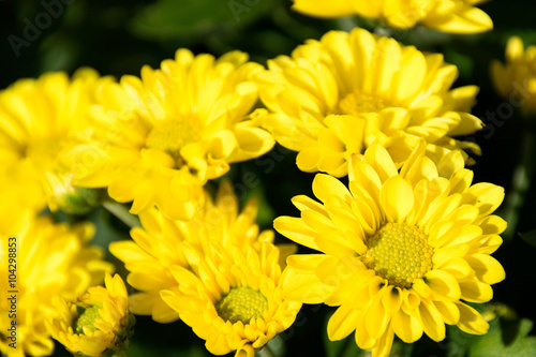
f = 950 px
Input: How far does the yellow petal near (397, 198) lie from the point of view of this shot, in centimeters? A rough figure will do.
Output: 20 centimeters.
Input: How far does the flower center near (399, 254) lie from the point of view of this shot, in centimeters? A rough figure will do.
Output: 20 centimeters.
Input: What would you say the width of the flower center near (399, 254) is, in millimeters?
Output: 15 millimeters.
